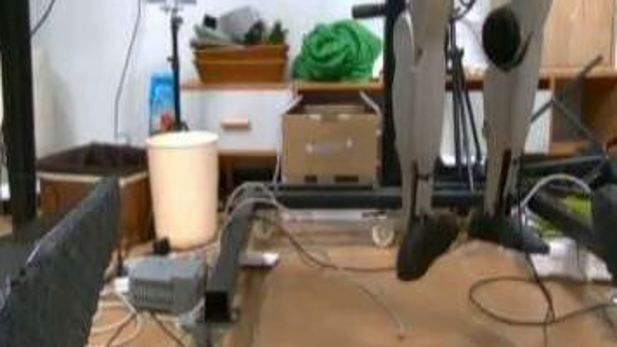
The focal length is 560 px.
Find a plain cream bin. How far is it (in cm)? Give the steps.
Pixel: (182, 157)
Edges: (151, 190), (217, 190)
Size in pixels = 217 - 151 = 66 px
Actual size ≈ 21.4 cm
Distance = focal length · actual size / size in pixels = 560 · 21.4 / 66 = 181.6 cm
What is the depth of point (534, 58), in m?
1.15
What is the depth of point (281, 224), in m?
2.02
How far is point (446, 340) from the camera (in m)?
1.31
